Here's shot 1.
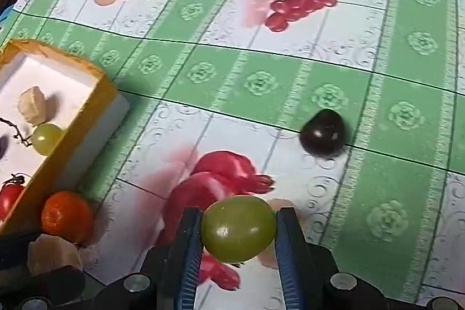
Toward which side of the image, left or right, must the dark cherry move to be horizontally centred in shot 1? Left
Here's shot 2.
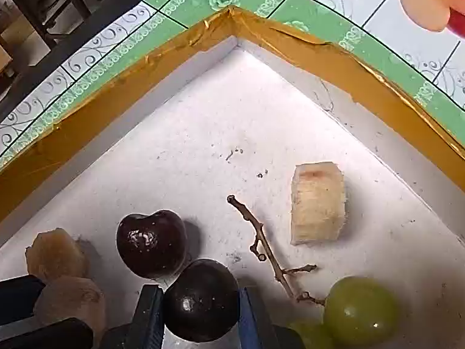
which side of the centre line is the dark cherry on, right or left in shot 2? Left
